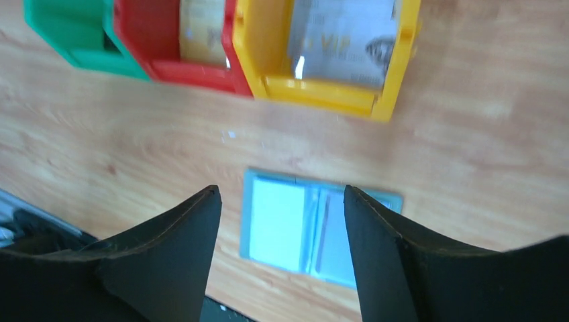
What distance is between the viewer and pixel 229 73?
252mm

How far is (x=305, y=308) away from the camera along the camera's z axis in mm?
317

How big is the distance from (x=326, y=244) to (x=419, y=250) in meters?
0.228

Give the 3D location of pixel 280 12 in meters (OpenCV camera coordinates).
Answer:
(-0.001, -0.128, 0.248)

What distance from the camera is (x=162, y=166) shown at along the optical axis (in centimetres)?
35.7

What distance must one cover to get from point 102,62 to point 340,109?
26.1cm

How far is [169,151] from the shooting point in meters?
0.349

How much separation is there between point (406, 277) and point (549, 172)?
0.753ft

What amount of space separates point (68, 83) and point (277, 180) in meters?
0.329

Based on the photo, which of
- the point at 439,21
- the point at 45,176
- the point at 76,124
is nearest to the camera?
the point at 439,21

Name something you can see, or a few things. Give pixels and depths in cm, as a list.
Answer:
- yellow bin [322, 97]: 23.4 cm

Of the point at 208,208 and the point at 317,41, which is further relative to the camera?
the point at 317,41

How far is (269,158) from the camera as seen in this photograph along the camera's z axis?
0.303 m

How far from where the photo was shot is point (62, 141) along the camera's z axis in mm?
418

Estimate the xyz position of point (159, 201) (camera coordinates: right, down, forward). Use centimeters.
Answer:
(-15.7, 5.4, 36.8)

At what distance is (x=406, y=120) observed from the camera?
0.250 metres

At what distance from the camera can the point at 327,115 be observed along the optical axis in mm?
274

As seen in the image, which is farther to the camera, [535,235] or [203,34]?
[203,34]
